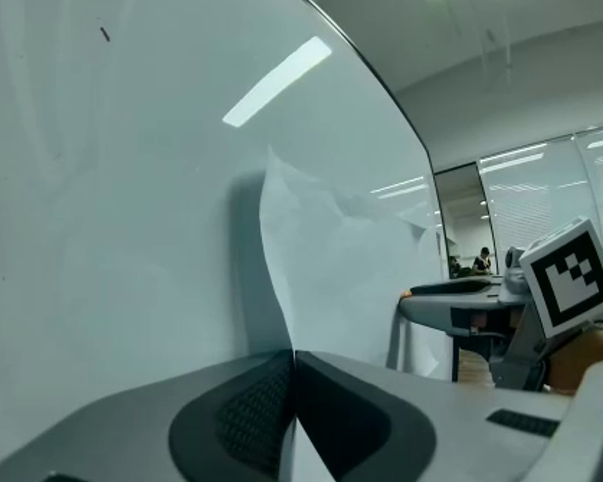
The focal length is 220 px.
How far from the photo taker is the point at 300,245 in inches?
5.25

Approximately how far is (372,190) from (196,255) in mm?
182

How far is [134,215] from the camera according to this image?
2.50 inches

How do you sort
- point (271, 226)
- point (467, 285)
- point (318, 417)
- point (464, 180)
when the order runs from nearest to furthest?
point (318, 417), point (271, 226), point (467, 285), point (464, 180)

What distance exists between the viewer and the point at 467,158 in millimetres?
2127

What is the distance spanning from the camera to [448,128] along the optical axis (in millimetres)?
2228

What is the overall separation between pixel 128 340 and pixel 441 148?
3.117 meters

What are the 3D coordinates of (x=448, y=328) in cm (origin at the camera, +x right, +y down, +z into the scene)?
(13.7, 8.1, 17.2)

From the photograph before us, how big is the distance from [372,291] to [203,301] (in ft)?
0.453

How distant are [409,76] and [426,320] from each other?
10.557ft

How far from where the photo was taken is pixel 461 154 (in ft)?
7.120

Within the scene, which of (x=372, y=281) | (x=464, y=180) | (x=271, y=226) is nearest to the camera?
(x=271, y=226)

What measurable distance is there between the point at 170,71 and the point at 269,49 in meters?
0.094

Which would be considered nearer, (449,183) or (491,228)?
(491,228)

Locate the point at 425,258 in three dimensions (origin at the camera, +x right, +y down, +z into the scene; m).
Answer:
(0.208, 0.028, 0.337)

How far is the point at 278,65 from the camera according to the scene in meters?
0.136

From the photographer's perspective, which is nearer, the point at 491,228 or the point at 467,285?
the point at 467,285

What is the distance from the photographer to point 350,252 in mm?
159

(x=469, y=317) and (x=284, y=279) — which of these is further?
(x=469, y=317)

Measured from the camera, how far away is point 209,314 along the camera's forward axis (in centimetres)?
7.8

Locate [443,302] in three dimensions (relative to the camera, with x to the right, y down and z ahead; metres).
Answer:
(0.132, 0.057, 0.177)

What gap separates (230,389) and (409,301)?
0.194 meters

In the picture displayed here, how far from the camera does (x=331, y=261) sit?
0.481 feet
